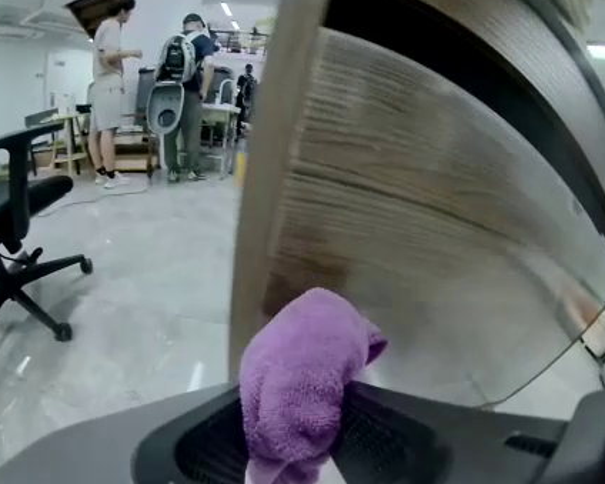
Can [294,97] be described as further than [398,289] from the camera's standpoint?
No

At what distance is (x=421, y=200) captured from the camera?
0.109 meters

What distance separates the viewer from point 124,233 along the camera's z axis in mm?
1047

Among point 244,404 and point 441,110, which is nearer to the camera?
point 244,404

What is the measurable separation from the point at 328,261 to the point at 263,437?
92 mm

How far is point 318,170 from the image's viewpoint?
98 millimetres

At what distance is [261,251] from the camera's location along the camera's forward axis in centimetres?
11.7

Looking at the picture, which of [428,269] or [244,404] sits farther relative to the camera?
[428,269]

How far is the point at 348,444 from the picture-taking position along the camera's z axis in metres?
0.063

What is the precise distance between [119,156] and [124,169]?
0.806 ft

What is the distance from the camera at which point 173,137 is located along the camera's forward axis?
1.784 metres

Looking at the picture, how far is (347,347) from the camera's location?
76mm

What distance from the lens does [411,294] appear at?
14.0 cm

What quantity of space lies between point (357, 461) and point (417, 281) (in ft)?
0.365

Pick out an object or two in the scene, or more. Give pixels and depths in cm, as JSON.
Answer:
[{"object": "small purple cloth", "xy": [300, 377], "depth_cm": 6.4}]

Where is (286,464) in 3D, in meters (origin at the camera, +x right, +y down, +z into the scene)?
(-0.005, 0.093, 0.062)

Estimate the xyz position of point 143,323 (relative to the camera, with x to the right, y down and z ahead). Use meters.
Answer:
(-0.560, 0.271, 0.605)

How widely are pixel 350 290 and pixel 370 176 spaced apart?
0.229 feet
